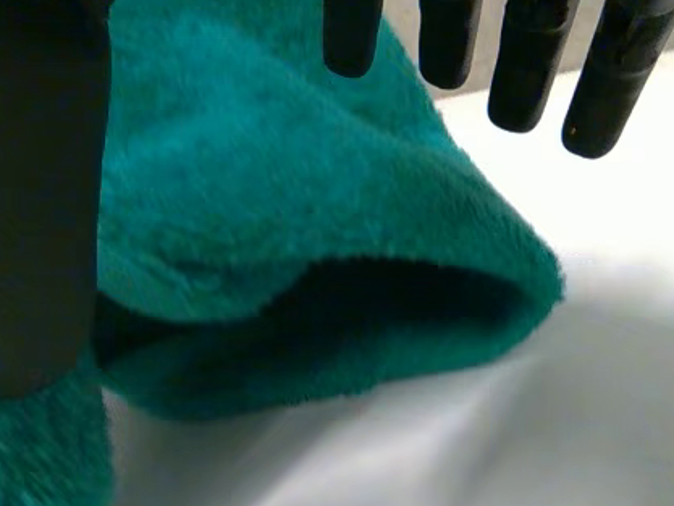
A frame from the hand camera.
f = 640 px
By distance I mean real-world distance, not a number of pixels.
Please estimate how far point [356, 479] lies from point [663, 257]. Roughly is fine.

16 cm.

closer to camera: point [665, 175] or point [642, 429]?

Point [642, 429].

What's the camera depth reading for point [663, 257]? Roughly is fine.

28 cm.

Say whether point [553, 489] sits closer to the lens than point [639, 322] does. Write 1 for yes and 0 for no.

1

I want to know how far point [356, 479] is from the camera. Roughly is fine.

23 cm.

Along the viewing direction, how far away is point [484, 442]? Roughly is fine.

22 cm.

